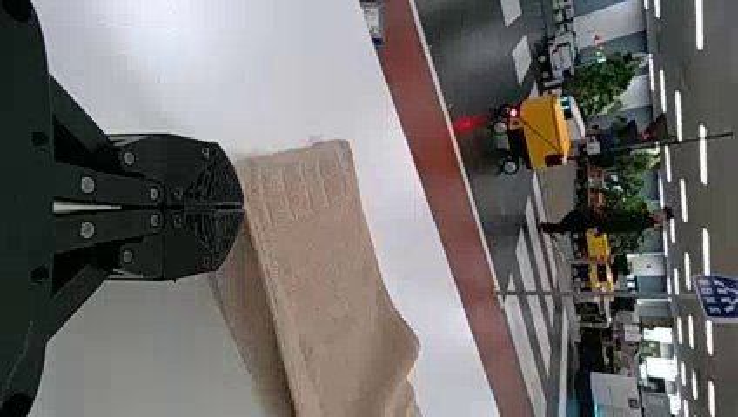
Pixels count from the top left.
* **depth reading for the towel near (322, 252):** 392 millimetres.
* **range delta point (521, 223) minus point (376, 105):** 4539 millimetres.
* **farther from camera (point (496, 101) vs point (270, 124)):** Point (496, 101).
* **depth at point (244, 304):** 320 millimetres.
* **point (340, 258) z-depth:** 414 millimetres.
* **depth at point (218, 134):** 321 millimetres.
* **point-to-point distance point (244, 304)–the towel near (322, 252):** 99 millimetres.
